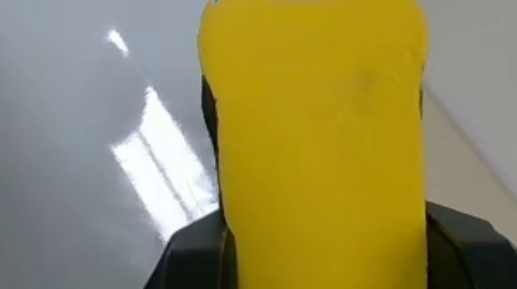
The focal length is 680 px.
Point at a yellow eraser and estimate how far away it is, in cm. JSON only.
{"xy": [314, 78], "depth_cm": 9.4}
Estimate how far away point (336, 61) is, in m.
0.095
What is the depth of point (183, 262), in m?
0.080
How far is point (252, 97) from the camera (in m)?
0.093
